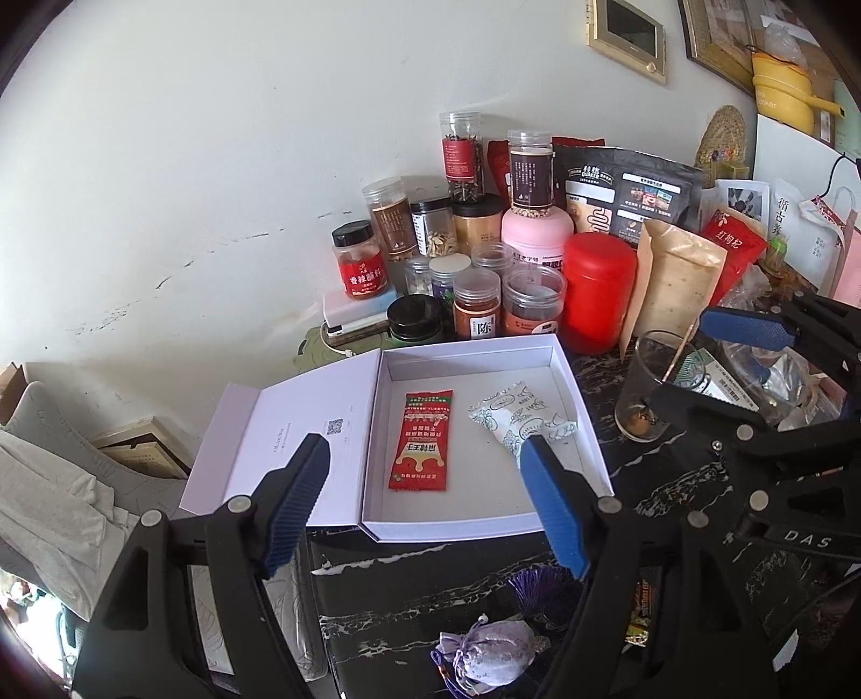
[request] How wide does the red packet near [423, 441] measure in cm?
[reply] ~5.6 cm
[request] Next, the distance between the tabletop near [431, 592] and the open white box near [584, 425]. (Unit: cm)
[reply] ~22.8 cm
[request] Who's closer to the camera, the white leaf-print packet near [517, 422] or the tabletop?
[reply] The tabletop
